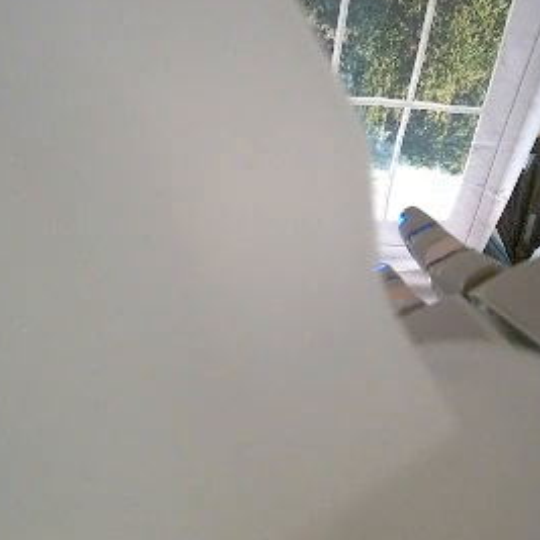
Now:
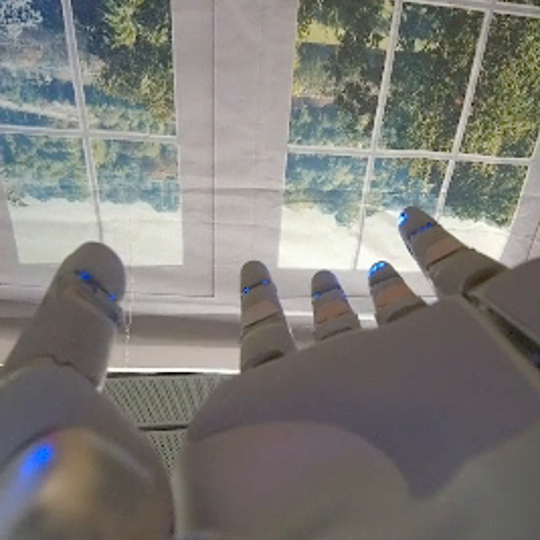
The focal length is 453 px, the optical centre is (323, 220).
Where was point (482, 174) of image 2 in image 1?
[436, 123]
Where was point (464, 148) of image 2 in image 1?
[418, 96]
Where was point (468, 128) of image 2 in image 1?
[422, 75]
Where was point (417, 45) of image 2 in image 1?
out of view
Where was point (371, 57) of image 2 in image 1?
out of view
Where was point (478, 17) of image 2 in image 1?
out of view
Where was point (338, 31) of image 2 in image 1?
out of view
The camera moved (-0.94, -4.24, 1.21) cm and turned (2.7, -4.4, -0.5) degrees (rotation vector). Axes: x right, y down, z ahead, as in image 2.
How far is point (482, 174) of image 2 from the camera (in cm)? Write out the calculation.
Match in image 1: (436, 123)
Lens distortion: small, but non-square pixels can throw off triangulation
Depth ≈ 70.1 cm
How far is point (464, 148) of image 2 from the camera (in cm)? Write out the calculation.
Match in image 1: (418, 96)
Lens distortion: small, but non-square pixels can throw off triangulation
Depth ≈ 67.4 cm
